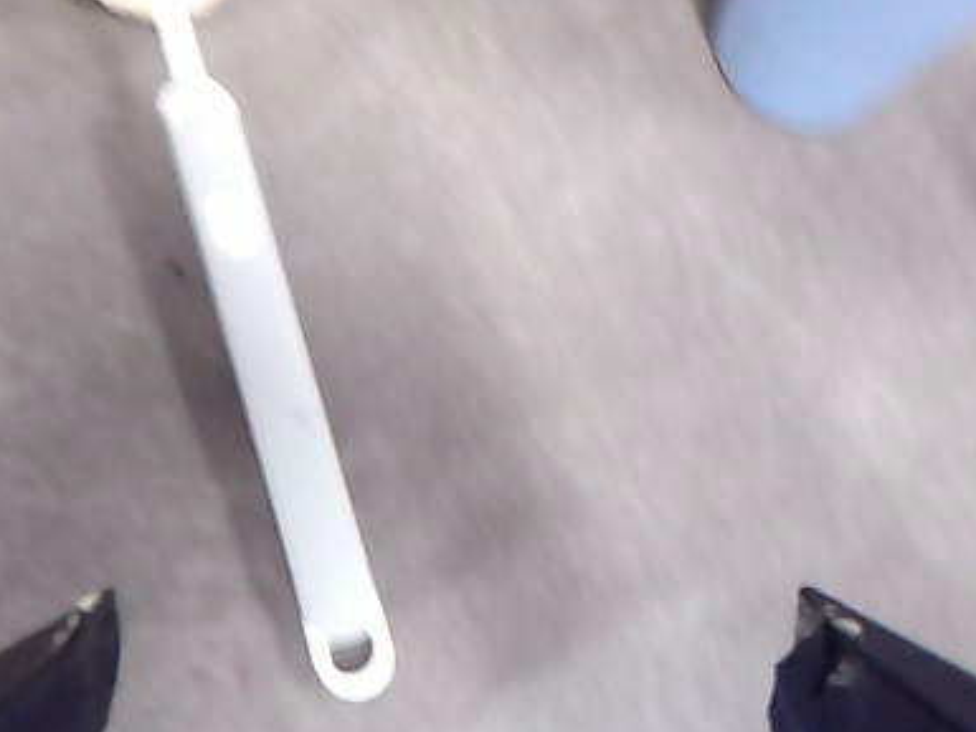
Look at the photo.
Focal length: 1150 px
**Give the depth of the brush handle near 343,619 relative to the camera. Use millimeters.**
roughly 281 millimeters

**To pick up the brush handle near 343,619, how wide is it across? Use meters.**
roughly 0.019 meters

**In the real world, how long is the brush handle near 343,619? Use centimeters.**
roughly 17.1 centimeters

